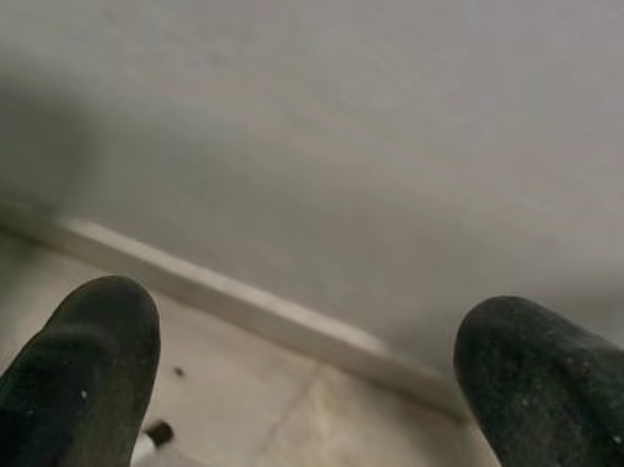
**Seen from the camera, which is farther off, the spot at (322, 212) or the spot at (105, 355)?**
I'd go with the spot at (322, 212).

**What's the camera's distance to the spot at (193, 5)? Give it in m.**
Its depth is about 0.407 m.

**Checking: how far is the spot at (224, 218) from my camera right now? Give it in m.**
0.611 m or so.

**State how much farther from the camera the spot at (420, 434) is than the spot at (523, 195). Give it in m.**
It's 0.304 m farther away.

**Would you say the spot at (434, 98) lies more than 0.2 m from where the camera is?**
yep

